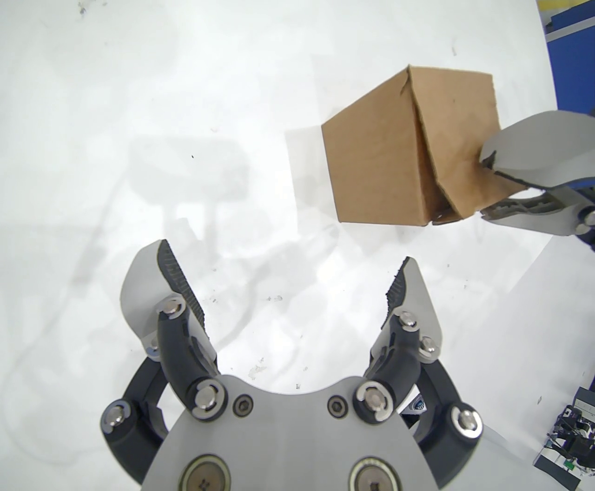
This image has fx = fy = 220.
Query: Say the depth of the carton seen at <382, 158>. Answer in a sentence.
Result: It's roughly 132 mm from the lens.
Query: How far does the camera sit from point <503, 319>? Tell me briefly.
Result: Depth: 363 mm.
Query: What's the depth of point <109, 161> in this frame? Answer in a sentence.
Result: Point <109, 161> sits about 125 mm away.
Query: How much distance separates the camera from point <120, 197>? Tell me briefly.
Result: 130 mm or so.
